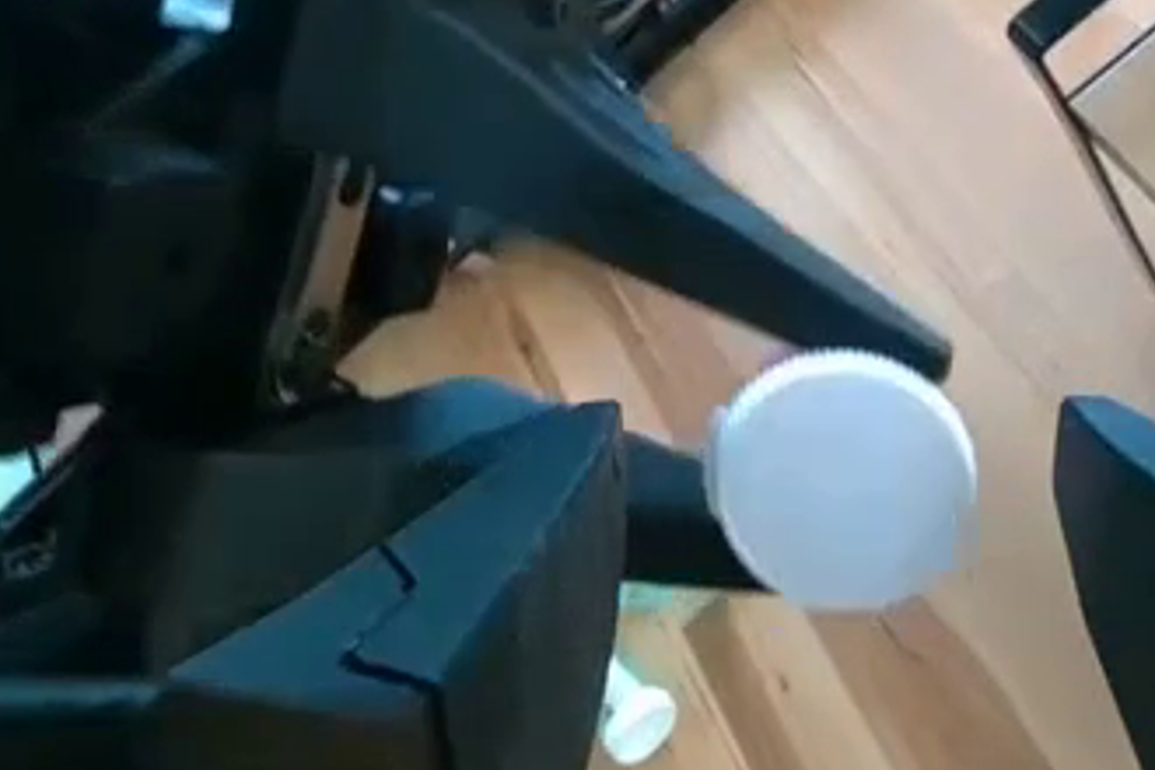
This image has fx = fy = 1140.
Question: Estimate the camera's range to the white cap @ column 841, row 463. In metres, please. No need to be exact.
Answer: 0.12 metres

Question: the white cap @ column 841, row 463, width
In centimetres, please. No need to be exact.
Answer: 3 centimetres

